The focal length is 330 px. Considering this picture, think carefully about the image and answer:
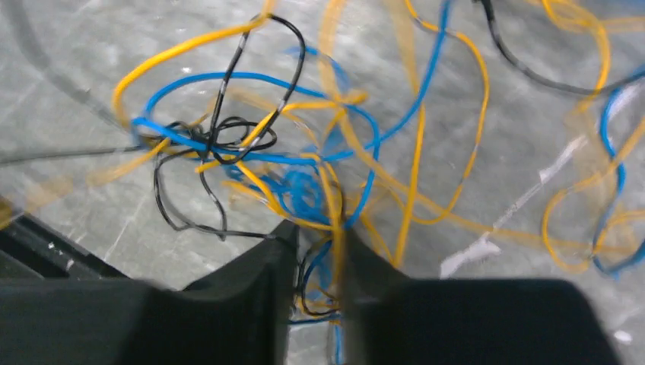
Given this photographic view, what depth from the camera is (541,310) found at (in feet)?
0.102

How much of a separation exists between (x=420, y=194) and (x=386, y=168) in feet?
0.063

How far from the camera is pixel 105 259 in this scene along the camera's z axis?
0.179 metres

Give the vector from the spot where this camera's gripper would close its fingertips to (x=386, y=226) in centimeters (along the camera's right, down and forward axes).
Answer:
(3.3, 0.3, 0.3)

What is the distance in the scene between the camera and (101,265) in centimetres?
18.0

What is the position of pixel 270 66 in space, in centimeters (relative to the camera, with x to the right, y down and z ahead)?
(-2.4, -4.7, 13.7)

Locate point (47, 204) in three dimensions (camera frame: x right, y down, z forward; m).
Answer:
(-0.148, 0.013, 0.172)

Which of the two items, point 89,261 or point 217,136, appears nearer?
point 217,136

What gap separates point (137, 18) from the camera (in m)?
0.137

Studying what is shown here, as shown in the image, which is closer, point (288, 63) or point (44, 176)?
point (288, 63)

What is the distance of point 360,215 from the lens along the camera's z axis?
15.2cm

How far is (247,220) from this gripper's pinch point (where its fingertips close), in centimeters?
3.5

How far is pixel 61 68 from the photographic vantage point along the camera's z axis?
5.81 inches

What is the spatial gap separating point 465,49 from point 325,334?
15.1 centimetres

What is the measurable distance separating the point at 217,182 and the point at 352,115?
0.071 m

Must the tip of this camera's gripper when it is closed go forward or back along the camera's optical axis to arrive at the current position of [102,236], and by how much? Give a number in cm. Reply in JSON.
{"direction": "forward", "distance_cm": 2.4}

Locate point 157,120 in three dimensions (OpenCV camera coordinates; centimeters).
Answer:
(-7.8, -2.8, 15.0)

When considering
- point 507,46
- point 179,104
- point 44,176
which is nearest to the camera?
point 507,46

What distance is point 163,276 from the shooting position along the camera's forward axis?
0.177m

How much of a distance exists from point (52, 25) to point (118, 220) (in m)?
0.093

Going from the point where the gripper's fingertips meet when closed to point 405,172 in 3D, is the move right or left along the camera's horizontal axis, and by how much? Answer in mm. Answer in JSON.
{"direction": "right", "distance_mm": 39}

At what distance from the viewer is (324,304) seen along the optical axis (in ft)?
0.532

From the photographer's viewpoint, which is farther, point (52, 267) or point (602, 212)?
point (52, 267)

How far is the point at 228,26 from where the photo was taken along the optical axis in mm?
134

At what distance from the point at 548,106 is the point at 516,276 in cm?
7.7

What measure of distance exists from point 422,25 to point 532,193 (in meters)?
0.083

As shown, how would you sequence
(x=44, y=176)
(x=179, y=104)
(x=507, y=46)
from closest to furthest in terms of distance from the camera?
1. (x=507, y=46)
2. (x=179, y=104)
3. (x=44, y=176)
